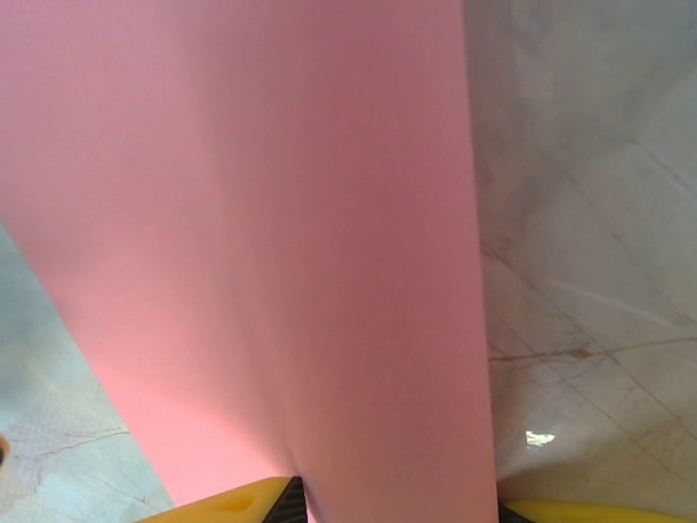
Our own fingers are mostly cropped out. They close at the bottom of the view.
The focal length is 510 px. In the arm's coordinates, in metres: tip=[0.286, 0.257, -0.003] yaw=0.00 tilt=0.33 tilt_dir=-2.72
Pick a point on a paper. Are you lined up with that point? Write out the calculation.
Paper: at (259, 232)
Going straight down, the gripper lands at: (414, 501)
Gap right in the image ≈ -0.021 m
Gap up in the image ≈ 0.051 m
Image right, in the arm's axes = (cos(yaw), sin(yaw)) = (cos(0.00), sin(0.00)) = (1.000, 0.000)
Image up, in the arm's axes = (-sin(yaw), cos(yaw)) = (0.000, 1.000)
Move = gap right · image right + gap up · image up = -0.021 · (1.000, 0.000) + 0.051 · (0.000, 1.000) = (-0.021, 0.051) m
Target = tip + move = (0.286, 0.257) + (-0.021, 0.051) = (0.265, 0.308) m
Length of the move = √((-0.021)² + 0.051²) = 0.055 m
Lined up (within 0.02 m)? 0.055 ≥ 0.02, so no
